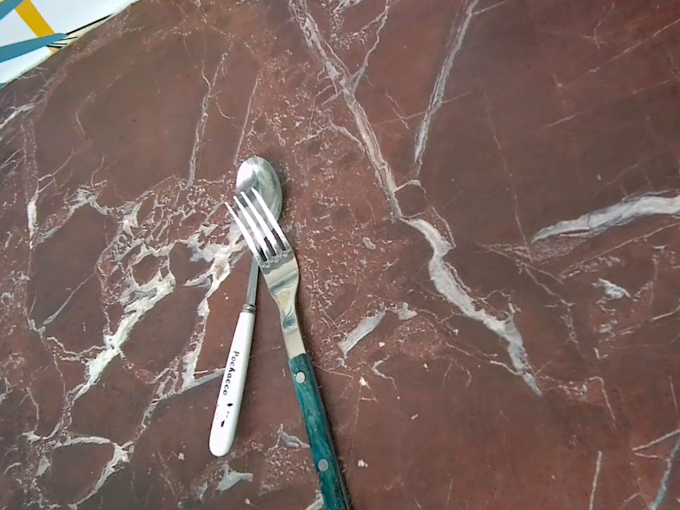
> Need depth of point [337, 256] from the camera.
291 millimeters.
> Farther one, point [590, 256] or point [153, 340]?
Point [153, 340].
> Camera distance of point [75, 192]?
424 millimeters.
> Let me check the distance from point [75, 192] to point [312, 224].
237 millimeters.
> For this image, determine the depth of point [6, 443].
377 millimeters.
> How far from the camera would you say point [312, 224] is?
306 millimeters.
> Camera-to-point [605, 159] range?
233 millimeters.
